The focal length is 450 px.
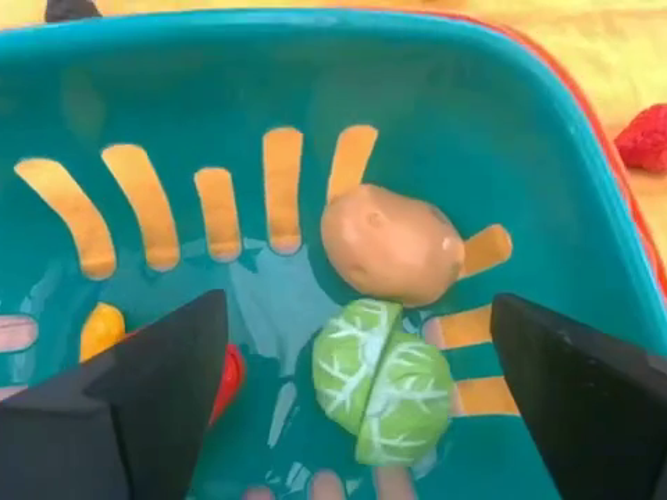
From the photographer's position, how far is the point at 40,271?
174 millimetres

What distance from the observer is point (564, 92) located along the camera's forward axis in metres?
0.141

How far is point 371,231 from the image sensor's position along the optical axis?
17.5 centimetres

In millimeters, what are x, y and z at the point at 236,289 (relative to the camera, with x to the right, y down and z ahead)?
(-42, 17, 197)

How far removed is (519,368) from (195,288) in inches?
5.49

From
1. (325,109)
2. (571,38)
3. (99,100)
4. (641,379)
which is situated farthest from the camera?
(571,38)

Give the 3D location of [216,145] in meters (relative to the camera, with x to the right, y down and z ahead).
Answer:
(-0.041, -0.036, 0.156)

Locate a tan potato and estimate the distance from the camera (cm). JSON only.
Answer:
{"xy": [391, 246], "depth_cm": 17.4}

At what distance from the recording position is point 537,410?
9.1 cm

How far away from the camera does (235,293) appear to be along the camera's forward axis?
7.73 inches

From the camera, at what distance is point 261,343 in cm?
19.2

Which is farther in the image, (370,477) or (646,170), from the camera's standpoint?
(646,170)

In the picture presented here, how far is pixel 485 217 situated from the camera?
0.171m

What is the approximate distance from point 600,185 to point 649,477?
3.58 inches

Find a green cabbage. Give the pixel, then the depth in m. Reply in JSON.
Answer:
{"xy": [384, 382], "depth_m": 0.162}

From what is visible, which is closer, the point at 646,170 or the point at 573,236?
the point at 573,236

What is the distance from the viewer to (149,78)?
12.6 centimetres

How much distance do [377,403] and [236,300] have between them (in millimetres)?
74

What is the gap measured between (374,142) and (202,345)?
0.339 feet
